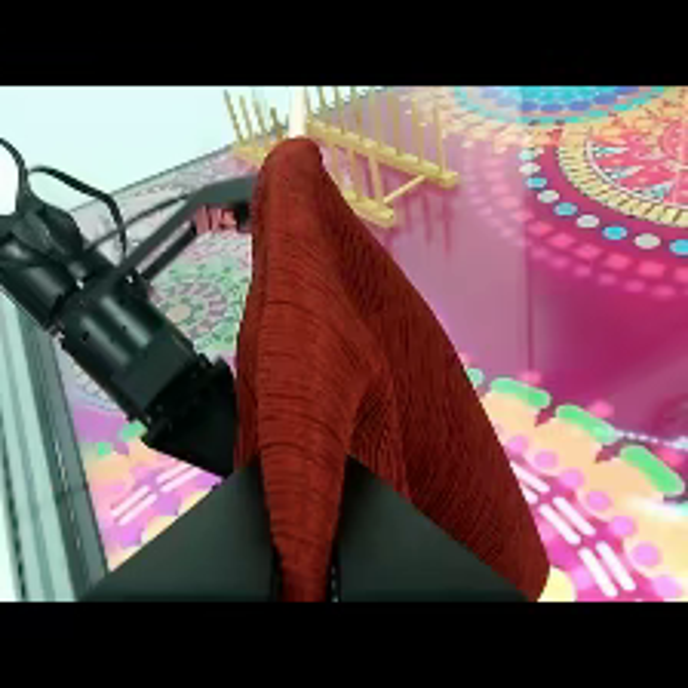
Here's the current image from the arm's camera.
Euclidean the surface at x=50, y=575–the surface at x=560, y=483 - 411 millimetres.
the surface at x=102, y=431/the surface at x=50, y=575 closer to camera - The surface at x=50, y=575.
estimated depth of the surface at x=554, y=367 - 628 millimetres.
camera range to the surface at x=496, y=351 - 661 millimetres.
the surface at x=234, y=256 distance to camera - 900 millimetres.
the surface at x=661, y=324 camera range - 631 millimetres.
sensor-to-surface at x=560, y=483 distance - 537 millimetres.
